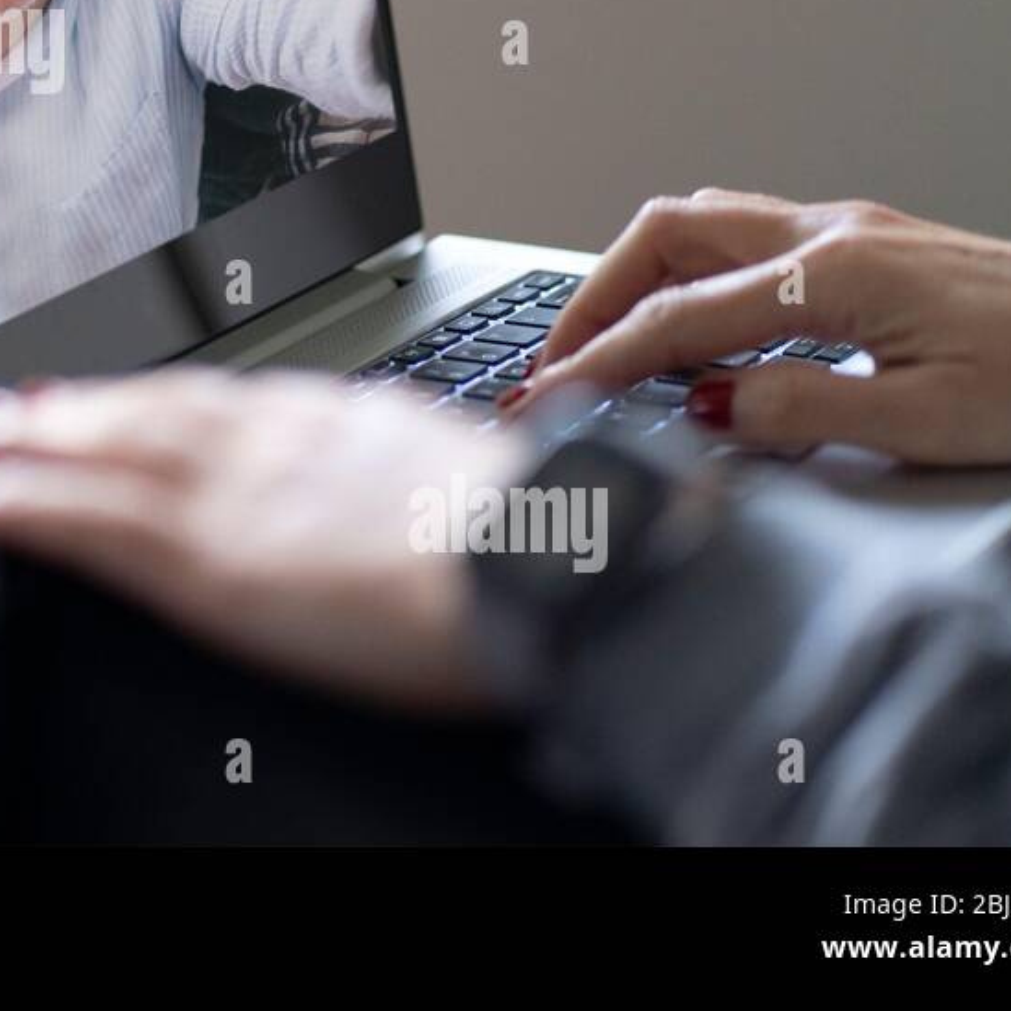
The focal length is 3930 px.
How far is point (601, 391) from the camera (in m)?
1.066
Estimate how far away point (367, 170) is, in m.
1.236
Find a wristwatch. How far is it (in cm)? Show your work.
Position in the image: (597, 546)
Endpoints: (485, 671), (680, 428)
Size in the image = sqrt((680 - 485)**2 + (671 - 428)**2) = 312 px
Physical size ~ 6.2 cm
Distance from the camera = focal length * physical size / size in the image = 3930 * 6.2 / 312 = 78.1 cm
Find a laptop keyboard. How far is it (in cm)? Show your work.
Position in the image: (509, 343)
Endpoints: (356, 372), (853, 352)
Size in the image = sqrt((853 - 356)**2 + (372 - 352)**2) = 497 px
Physical size ~ 14.4 cm
Distance from the camera = focal length * physical size / size in the image = 3930 * 14.4 / 497 = 113.9 cm
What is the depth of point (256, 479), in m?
0.803
